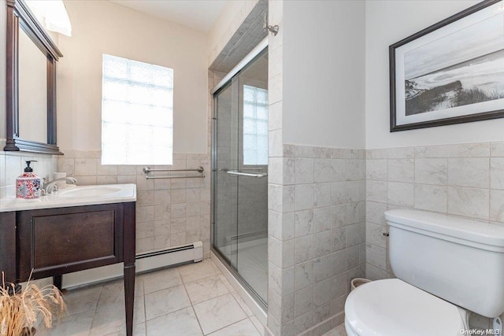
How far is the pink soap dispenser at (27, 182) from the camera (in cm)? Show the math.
Edge pixels: (28, 160), (28, 199)
Actual size: about 21.1 cm
Size in pixels = 199 - 160 = 39 px
Focal length: about 210 px
Distance from the camera = focal length * actual size / size in pixels = 210 * 21.1 / 39 = 113.6 cm
